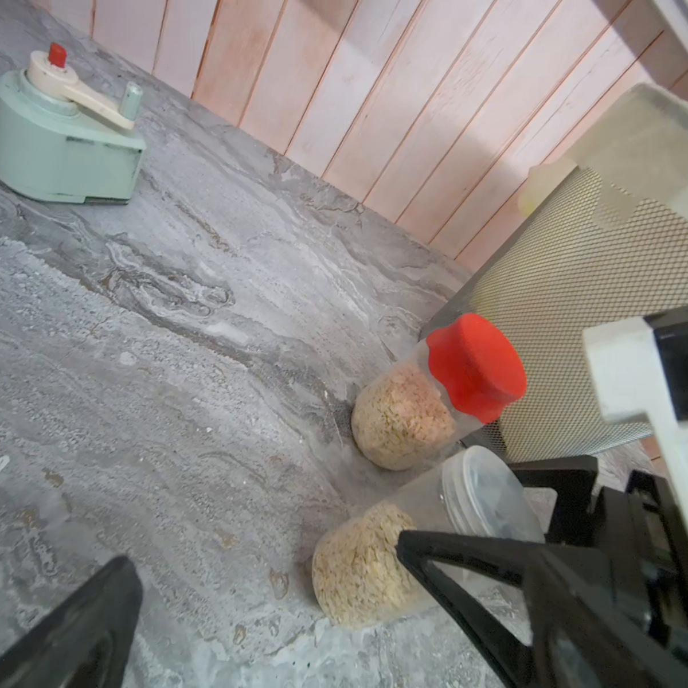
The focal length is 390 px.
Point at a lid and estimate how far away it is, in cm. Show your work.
Pixel: (475, 364)
Edge pixels: (448, 326), (504, 406)
Apparent size = √((504 − 448)² + (406 − 326)²) = 98 px
Real size ≈ 6.1 cm
Distance = focal length × real size / apparent size = 390 × 6.1 / 98 = 24.3 cm
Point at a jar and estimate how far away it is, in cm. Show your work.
Pixel: (448, 388)
Edge pixels: (410, 351), (459, 438)
Apparent size = √((459 − 410)² + (438 − 351)²) = 100 px
Real size ≈ 6.9 cm
Distance = focal length × real size / apparent size = 390 × 6.9 / 100 = 26.9 cm
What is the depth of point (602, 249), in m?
0.299
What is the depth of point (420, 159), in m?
0.593
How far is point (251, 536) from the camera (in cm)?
23.7
